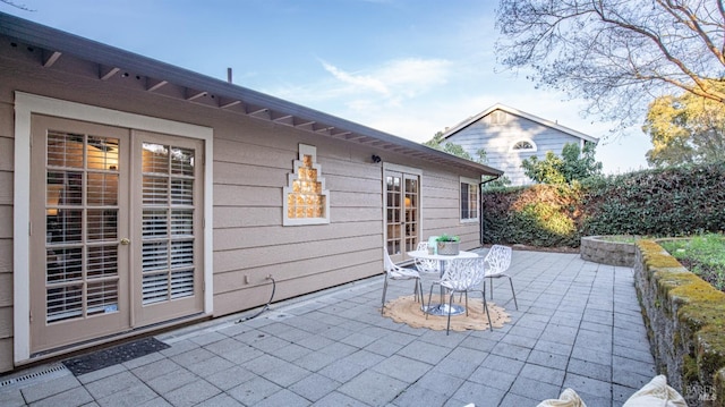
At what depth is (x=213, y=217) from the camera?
362 cm

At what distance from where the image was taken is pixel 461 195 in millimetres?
9094

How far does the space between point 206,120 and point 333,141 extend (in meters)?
1.94

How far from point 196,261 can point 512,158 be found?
1205cm

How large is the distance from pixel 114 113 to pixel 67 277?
4.46 ft

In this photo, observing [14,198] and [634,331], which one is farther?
[634,331]

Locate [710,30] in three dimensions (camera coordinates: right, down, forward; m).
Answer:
(4.94, -2.46, 4.99)

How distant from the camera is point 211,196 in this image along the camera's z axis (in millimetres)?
3600

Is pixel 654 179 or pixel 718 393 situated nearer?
pixel 718 393

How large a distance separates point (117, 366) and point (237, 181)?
1961 mm

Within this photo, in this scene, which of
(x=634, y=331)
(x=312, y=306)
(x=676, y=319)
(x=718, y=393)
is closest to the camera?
(x=718, y=393)

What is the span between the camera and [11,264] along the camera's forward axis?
8.06ft

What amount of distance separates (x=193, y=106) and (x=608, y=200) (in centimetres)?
954

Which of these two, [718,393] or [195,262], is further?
[195,262]

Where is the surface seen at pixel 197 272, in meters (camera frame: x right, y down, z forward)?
(-1.66, 0.69, 3.54)

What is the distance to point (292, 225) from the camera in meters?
4.49

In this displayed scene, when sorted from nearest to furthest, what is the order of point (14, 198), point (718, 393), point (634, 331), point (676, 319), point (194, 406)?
point (718, 393), point (676, 319), point (194, 406), point (14, 198), point (634, 331)

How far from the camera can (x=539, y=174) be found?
11.1 metres

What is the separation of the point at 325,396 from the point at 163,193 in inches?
93.6

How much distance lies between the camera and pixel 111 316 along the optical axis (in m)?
2.96

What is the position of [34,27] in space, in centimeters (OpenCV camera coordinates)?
(-189, -101, 203)

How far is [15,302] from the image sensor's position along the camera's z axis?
246 cm

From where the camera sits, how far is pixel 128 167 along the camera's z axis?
3055 mm
